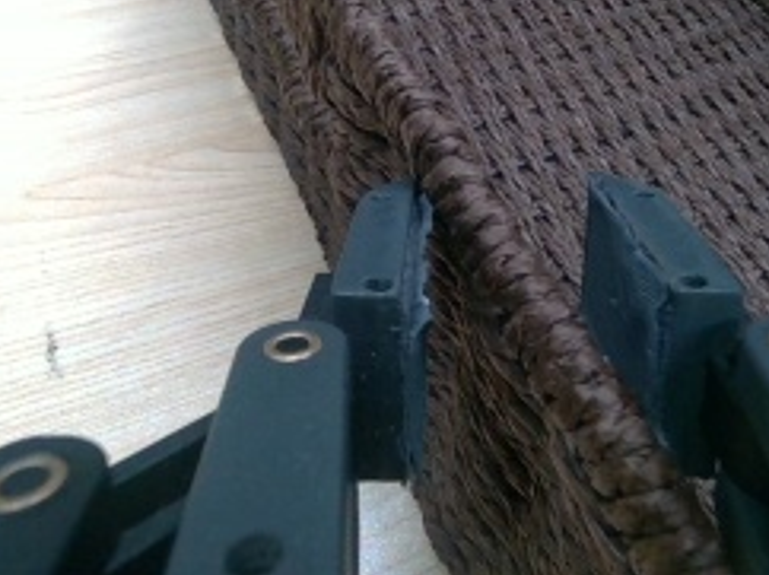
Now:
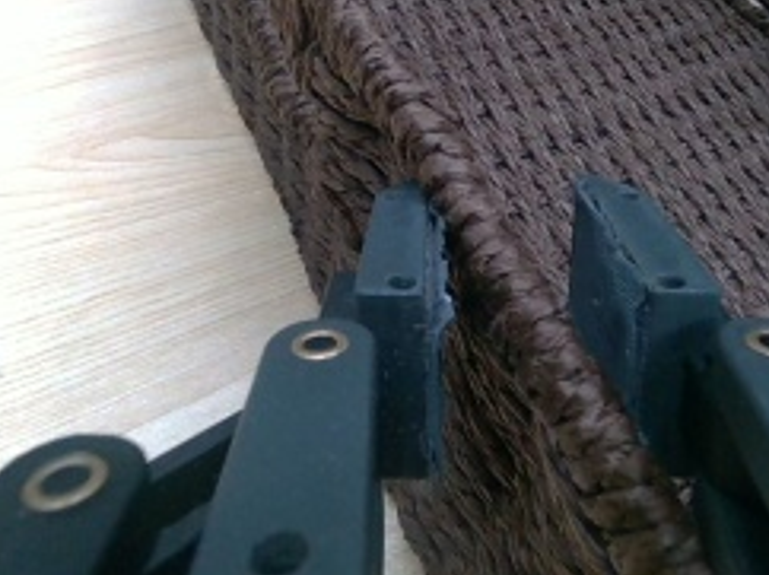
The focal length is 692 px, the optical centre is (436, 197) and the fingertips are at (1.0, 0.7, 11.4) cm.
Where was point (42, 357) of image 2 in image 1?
[101, 360]
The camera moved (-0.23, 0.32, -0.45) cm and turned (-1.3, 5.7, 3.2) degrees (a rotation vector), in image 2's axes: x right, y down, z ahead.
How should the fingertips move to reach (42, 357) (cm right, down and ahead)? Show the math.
Match in image 1: (101, 360)
Lens distortion: small
Corrected for the turn = (101, 360) rotated by (1.3, -5.7, -3.2) degrees = (24, 373)
Parallax in x = 24 - 42 = -18 px
Pixels from centre = 24 - 436 = -412 px
Depth = (focal length * move right - pixels from centre * move ahead) / parallax = (692 * (-0.23) - (-412) * (-0.45)) / (-18) = (-159.16 - 185.4) / (-18) = -344.56 / (-18) = 19.1 cm
Right of the camera: about -11.0 cm
Down from the camera: about 4.5 cm
Offset = (right, down, depth) - fingertips = (-11.0, 4.5, 19.1) - (1.0, 0.7, 11.4) = (-12.0, 3.8, 7.7) cm
Between the fingers? no
